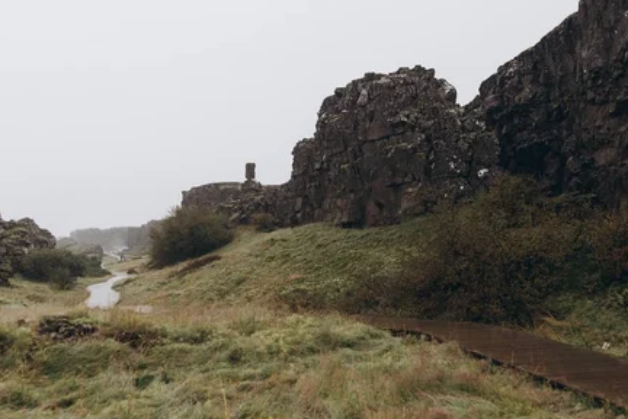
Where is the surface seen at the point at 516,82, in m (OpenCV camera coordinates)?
(11.12, -6.95, 22.71)

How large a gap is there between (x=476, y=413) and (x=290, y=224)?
3462 cm

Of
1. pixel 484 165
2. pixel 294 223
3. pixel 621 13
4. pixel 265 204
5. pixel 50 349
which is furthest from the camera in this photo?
pixel 265 204

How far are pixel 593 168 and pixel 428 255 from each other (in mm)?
8693

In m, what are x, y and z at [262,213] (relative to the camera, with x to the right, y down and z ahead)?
(-5.17, 0.44, 45.32)

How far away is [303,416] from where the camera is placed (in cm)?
551

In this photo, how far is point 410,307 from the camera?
15910mm

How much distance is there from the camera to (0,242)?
42.3 meters

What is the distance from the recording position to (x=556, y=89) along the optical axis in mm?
20391

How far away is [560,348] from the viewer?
949 centimetres

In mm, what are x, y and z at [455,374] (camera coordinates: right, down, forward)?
(2530, 2941, 7292)

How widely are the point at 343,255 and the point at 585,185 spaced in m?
13.1

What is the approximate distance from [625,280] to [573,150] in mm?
8547

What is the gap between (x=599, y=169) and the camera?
1747 centimetres

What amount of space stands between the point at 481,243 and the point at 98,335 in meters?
12.3

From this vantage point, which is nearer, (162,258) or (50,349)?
(50,349)

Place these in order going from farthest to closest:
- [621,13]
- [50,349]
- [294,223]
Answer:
[294,223]
[621,13]
[50,349]

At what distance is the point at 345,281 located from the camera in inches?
832

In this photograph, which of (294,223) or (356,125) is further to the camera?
(294,223)

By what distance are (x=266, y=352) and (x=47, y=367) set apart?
3.89 m

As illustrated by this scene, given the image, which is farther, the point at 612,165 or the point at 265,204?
the point at 265,204

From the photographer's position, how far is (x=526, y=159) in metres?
21.8

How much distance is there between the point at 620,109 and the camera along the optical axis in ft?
54.4
